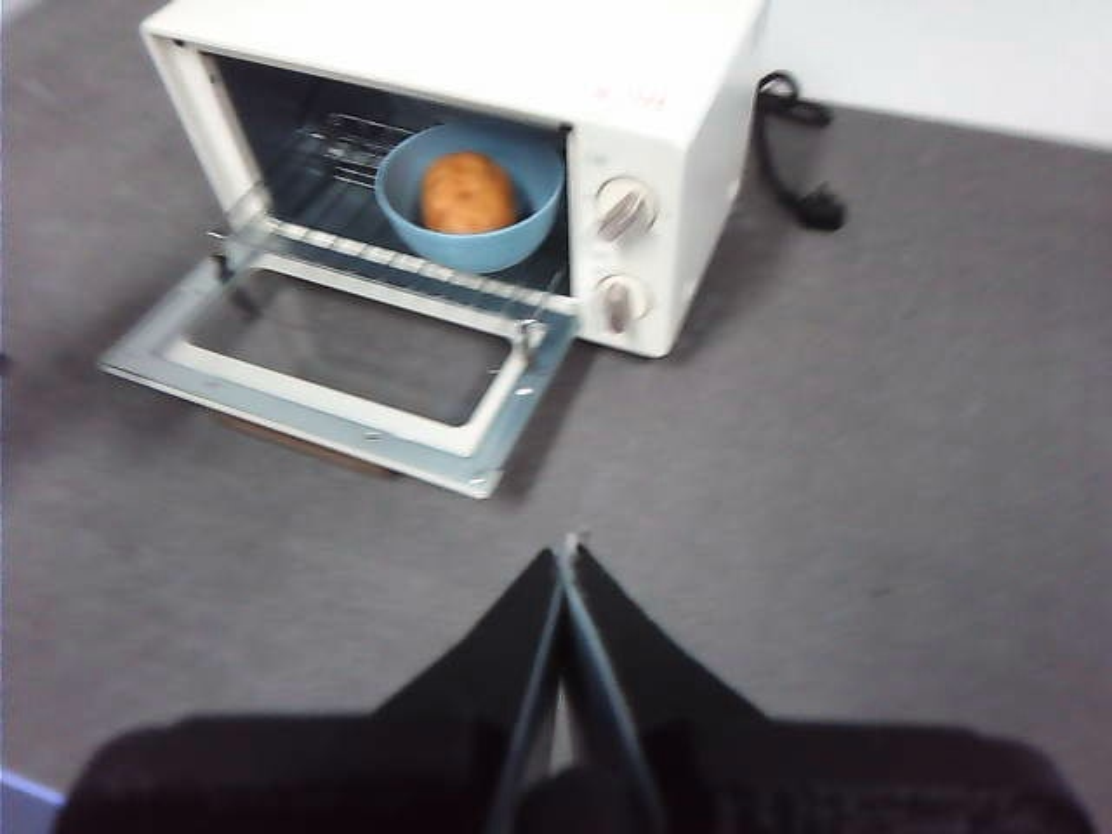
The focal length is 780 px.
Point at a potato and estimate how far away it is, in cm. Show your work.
Pixel: (471, 193)
Edges: (421, 192), (515, 192)
Size in the image = 515 - 421 = 94 px
Physical size ≈ 6.1 cm
Distance from the camera = focal length · physical size / size in the image = 780 · 6.1 / 94 = 50.6 cm
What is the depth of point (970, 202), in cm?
69.1
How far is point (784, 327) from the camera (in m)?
0.605
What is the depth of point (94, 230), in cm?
68.7
